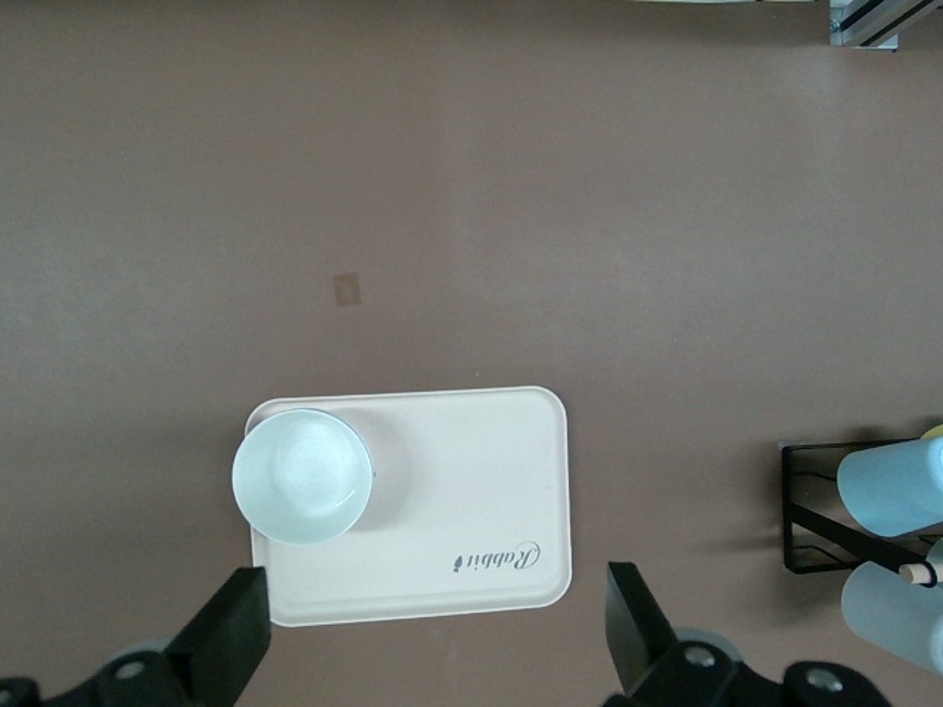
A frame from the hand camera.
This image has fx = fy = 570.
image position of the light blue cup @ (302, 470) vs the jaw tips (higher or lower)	higher
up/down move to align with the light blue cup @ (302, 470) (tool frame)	7.3 centimetres down
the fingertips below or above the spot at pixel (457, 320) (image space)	below
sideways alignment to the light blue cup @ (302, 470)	15.2 centimetres left
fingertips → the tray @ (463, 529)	41.1 centimetres
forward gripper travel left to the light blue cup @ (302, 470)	36.3 centimetres
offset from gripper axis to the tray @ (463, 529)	0.3 centimetres left, 13.9 centimetres down
